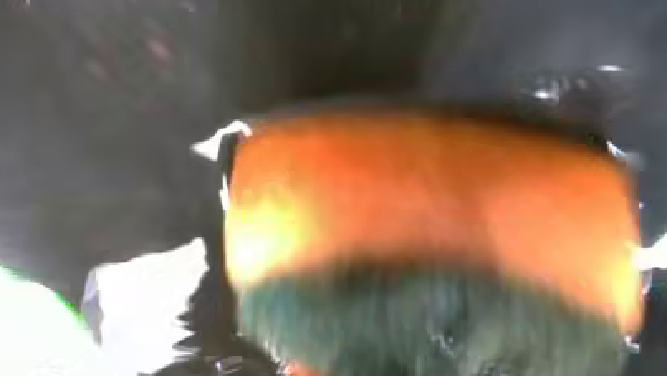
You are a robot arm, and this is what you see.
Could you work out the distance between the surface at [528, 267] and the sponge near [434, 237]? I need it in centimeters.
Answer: 1.5
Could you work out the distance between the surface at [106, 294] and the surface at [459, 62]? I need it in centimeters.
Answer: 6.8
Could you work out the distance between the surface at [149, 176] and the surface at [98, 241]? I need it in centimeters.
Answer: 1.4
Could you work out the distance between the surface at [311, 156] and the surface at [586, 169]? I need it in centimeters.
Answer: 4.3
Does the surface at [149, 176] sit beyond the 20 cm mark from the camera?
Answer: No.
